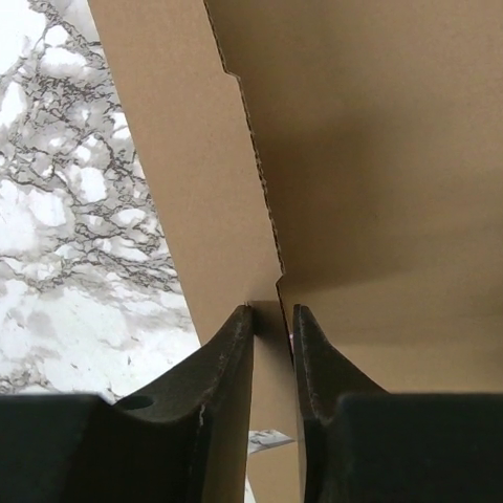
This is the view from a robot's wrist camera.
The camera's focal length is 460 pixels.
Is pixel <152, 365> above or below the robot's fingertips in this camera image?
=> Pixel <152, 365> appears below the robot's fingertips in the camera image.
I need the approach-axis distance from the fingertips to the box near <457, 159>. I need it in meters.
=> Around 0.067 meters to go.
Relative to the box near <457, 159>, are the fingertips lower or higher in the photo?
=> In the photo, the fingertips appear lower than the box near <457, 159>.
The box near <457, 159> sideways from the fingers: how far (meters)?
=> It's 0.074 meters right.
